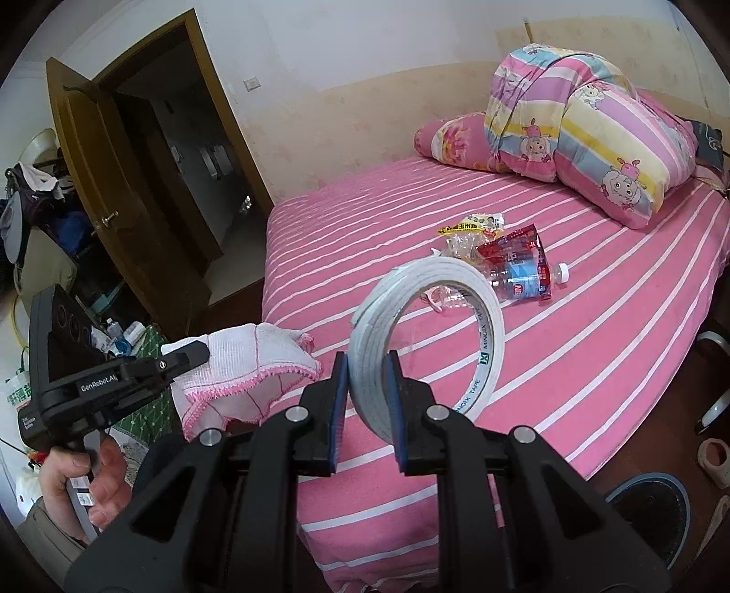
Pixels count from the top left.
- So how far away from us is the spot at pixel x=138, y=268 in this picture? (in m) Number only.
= 1.03
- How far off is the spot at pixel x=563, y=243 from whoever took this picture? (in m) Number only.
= 0.47
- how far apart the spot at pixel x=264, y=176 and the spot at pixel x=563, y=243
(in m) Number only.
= 1.64
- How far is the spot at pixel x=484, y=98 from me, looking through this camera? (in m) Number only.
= 1.65
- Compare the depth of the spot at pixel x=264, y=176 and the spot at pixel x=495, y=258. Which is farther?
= spot at pixel x=264, y=176
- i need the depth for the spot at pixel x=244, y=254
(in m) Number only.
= 2.45
